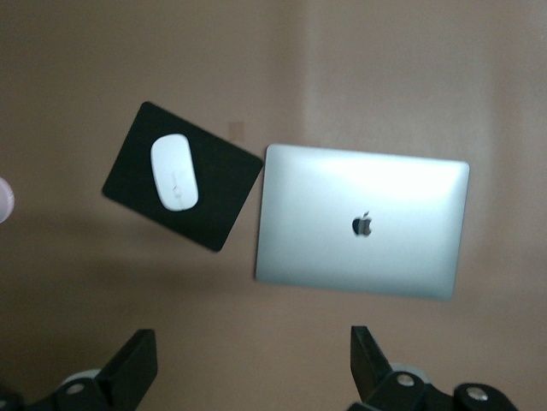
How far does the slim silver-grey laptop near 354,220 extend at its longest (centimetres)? about 30.4 centimetres
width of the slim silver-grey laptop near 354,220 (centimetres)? about 20.9 centimetres
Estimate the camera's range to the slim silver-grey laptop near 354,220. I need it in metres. about 0.499 metres
